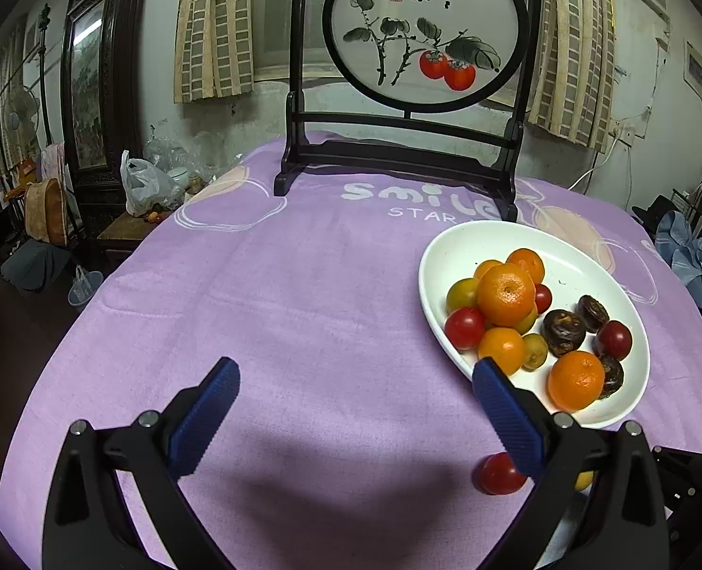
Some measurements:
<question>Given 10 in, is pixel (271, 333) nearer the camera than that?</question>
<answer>Yes.</answer>
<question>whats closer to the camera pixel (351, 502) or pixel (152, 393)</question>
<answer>pixel (351, 502)</answer>
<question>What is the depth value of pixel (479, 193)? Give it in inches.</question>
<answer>16.8</answer>
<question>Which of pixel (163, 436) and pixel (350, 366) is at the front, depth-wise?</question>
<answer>pixel (163, 436)</answer>
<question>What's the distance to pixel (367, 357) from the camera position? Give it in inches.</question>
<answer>8.1</answer>
